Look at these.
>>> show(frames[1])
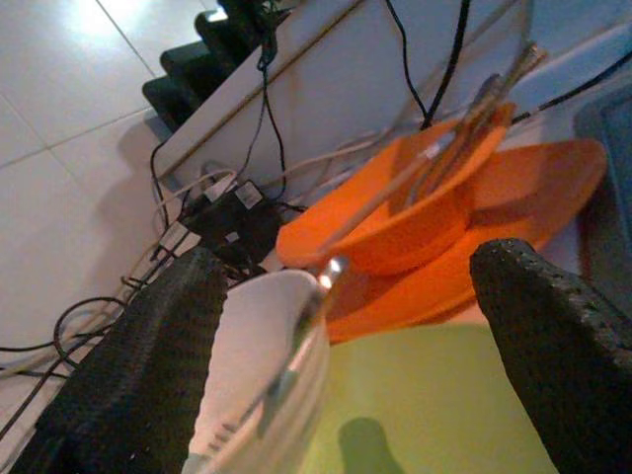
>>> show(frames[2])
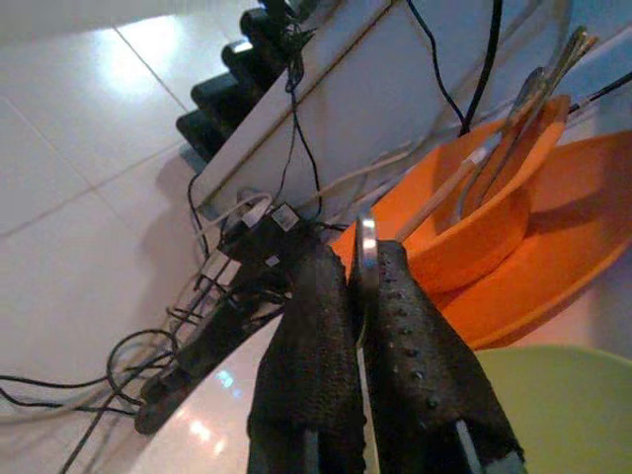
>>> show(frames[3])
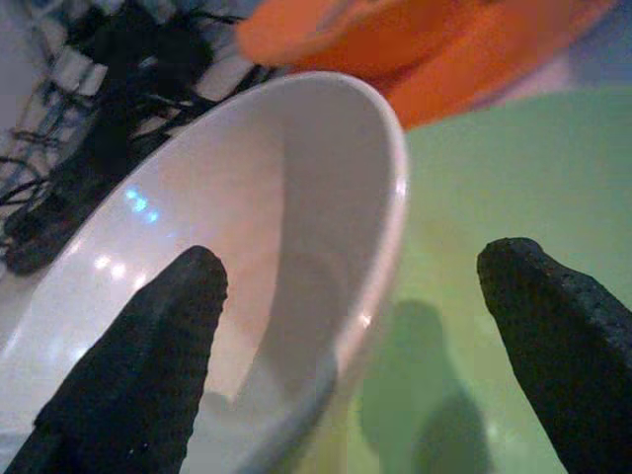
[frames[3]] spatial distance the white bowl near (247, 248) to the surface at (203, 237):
22 mm.
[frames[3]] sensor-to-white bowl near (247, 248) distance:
181 mm.
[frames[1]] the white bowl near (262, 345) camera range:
250 mm.
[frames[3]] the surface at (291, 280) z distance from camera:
164 mm.
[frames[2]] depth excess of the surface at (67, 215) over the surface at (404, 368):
578 mm.
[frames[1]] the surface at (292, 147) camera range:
579 mm.
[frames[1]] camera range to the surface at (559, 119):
351 mm.
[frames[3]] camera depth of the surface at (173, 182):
185 mm.
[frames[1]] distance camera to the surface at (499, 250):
89 mm.
